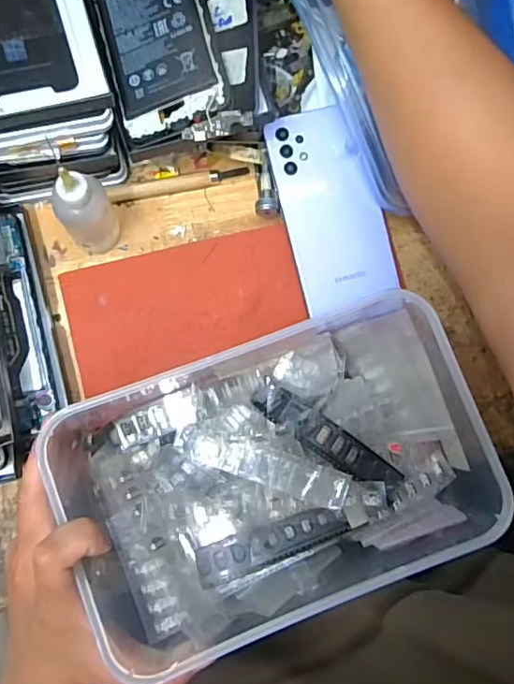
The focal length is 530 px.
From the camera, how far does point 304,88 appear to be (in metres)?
0.408

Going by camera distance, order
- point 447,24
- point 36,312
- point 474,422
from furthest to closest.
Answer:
1. point 36,312
2. point 474,422
3. point 447,24

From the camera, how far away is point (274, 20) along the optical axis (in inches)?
16.37

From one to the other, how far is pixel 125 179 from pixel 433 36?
22.9cm

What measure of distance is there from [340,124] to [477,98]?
113 millimetres

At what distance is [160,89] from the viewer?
0.343 m

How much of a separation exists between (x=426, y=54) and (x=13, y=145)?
25.9 cm

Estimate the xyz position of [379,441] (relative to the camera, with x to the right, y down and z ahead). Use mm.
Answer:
(86, 70, 376)

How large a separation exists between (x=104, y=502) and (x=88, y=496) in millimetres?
12

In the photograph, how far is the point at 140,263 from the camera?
396 mm

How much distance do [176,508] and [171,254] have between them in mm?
183

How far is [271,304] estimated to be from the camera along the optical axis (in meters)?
0.403

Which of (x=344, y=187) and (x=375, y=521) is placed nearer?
(x=375, y=521)

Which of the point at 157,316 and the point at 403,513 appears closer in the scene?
the point at 403,513

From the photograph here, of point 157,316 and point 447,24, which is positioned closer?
point 447,24

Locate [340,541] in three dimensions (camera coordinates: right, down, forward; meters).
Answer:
(0.055, 0.133, 0.356)

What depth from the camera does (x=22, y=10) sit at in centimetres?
32.6

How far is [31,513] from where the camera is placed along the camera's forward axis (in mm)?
303

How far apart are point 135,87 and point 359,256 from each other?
19.6cm

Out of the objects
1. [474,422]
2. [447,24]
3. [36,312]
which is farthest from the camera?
[36,312]

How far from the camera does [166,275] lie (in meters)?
0.397

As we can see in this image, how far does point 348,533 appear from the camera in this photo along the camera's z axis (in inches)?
13.98

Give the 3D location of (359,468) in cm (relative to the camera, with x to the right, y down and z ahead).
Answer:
(6.8, 8.4, 35.5)
